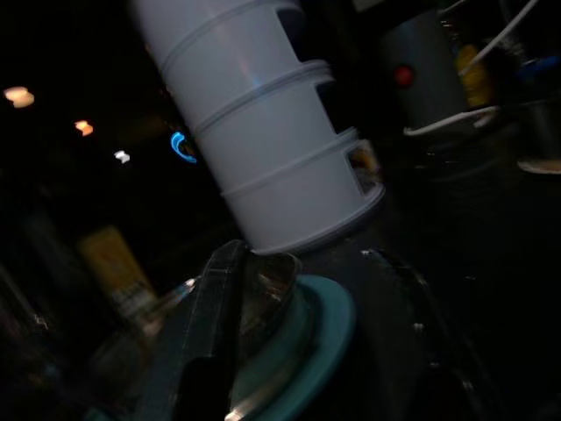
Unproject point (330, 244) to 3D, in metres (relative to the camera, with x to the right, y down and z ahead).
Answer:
(0.065, 0.052, 0.479)

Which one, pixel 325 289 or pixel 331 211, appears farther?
pixel 331 211

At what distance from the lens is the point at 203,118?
0.512m

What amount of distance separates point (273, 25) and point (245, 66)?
0.224 feet

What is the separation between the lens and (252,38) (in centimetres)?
47.3

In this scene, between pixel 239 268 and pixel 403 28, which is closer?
pixel 239 268

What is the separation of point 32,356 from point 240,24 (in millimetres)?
486

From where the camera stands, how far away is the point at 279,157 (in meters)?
0.489

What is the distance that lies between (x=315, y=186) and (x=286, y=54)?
18.3 centimetres

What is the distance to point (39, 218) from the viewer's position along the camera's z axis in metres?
0.466

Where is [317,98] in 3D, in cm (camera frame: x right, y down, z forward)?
(4.9, -15.1, 49.6)

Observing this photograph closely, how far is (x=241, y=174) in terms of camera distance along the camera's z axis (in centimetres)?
51.3

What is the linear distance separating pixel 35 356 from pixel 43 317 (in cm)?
4.5

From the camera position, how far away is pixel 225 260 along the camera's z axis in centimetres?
8.8

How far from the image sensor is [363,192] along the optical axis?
53.0 cm

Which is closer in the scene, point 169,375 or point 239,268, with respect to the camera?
point 169,375

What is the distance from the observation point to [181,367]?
6.3 centimetres

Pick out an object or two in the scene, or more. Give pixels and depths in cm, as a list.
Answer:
- plate (327, 326): 23.5 cm
